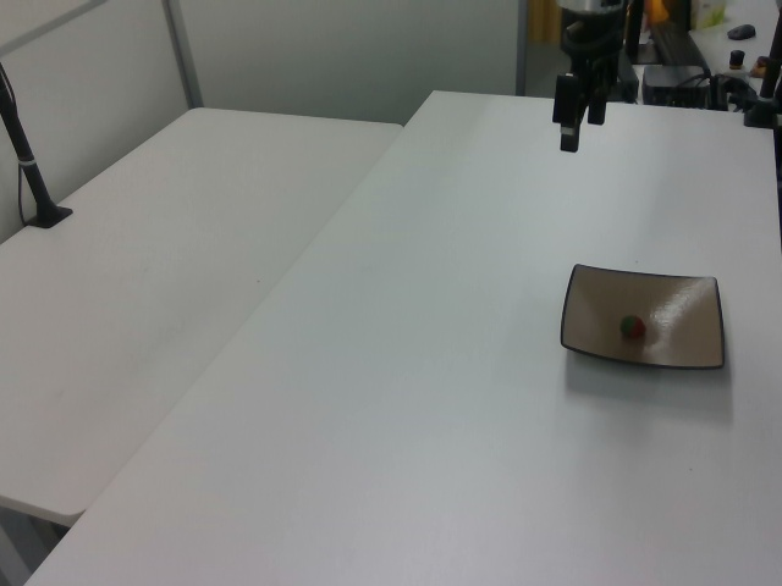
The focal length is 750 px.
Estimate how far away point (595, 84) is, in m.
0.91
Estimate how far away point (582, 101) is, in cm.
90.7
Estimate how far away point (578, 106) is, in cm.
90.8
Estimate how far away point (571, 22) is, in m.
0.87
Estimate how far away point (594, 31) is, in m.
0.86
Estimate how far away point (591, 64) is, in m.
0.90
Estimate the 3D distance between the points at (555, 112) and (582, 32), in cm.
9.5
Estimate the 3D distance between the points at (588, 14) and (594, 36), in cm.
2.6
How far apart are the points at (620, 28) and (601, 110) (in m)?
0.14
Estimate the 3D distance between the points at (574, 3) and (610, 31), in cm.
5.4
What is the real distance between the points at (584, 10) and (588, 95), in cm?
10.0
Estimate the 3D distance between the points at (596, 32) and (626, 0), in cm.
4.5
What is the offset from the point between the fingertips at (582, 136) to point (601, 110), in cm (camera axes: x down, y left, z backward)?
-3.7, -2.9, -1.3
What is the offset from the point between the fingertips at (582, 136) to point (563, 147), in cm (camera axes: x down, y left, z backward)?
2.2, 3.3, 3.9
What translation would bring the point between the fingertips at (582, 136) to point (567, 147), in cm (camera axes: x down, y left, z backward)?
2.3, 2.9, 4.3
